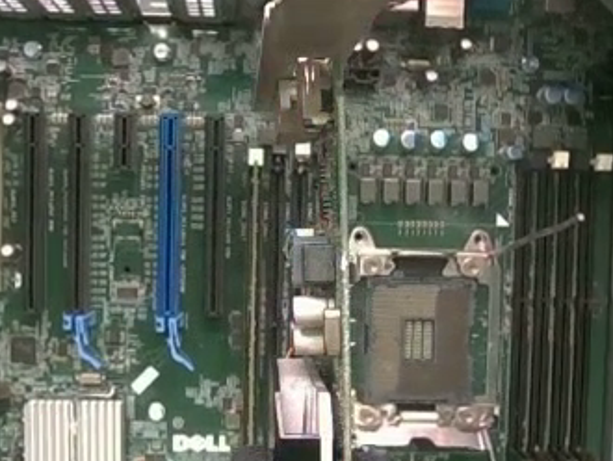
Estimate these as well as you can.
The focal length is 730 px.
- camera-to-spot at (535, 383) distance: 34.4 centimetres
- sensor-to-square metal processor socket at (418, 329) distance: 34.1 centimetres
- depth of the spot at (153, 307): 33.1 centimetres
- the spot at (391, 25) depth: 32.9 centimetres
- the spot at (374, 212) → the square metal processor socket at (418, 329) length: 5.8 centimetres
